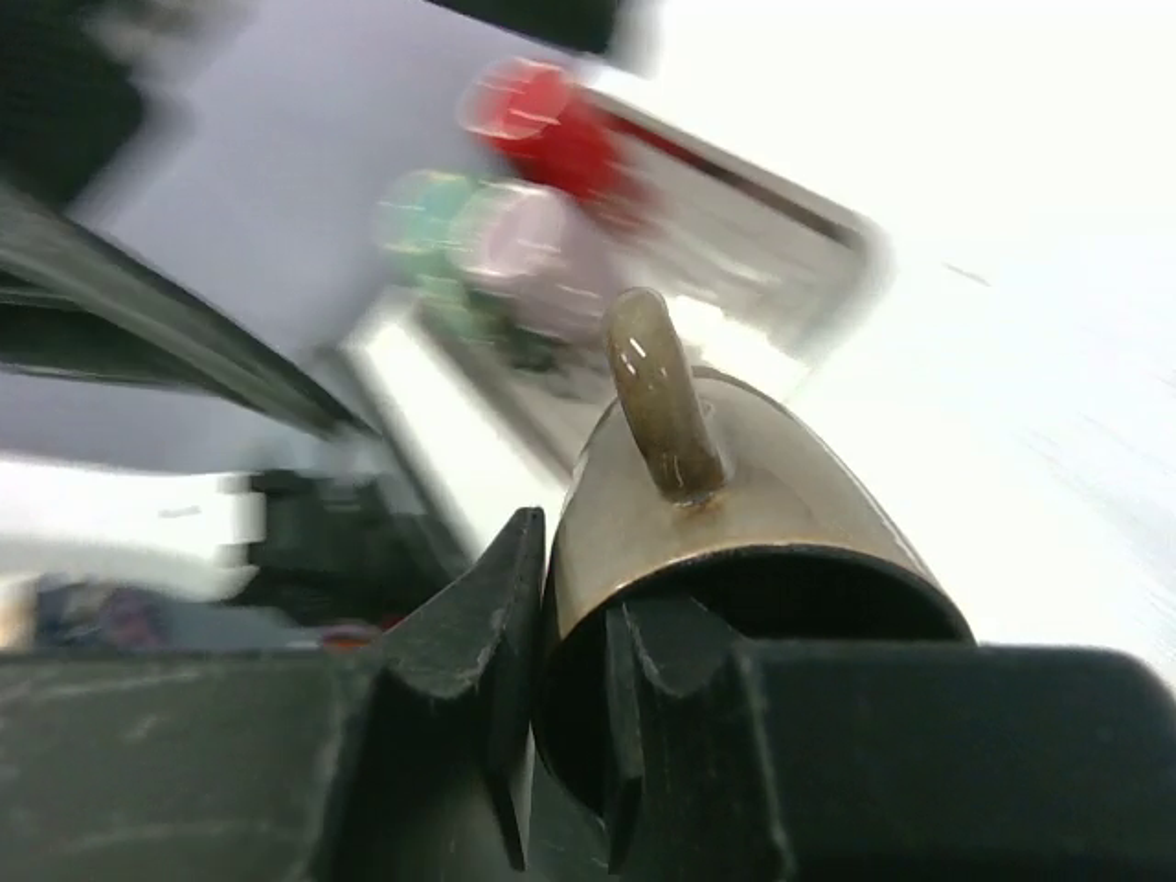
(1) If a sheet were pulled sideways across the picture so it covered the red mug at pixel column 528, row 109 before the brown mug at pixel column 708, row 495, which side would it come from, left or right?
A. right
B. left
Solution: B
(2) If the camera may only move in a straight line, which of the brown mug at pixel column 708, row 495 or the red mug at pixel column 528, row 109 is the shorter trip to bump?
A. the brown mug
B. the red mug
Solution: A
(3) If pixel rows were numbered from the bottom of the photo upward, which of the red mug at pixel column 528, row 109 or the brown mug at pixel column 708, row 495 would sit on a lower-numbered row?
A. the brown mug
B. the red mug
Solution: A
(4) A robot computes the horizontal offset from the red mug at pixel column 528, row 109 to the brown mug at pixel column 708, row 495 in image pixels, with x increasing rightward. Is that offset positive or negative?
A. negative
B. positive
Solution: B
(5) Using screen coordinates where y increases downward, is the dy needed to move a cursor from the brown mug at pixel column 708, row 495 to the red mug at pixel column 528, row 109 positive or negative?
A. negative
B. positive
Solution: A
